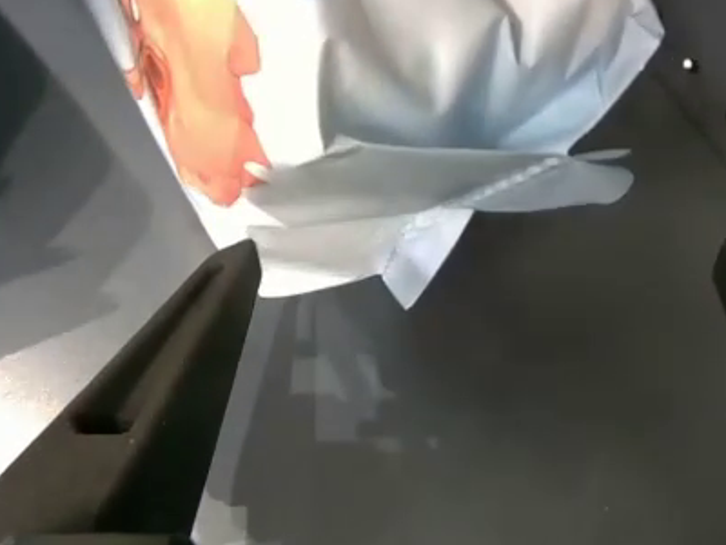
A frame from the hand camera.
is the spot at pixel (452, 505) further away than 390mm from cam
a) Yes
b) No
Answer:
b
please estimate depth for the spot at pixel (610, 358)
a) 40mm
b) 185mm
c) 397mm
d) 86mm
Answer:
b
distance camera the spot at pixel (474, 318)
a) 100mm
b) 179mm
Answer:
b
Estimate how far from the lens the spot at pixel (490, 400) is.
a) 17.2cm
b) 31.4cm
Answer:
a
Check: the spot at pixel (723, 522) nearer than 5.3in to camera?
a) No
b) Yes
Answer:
a
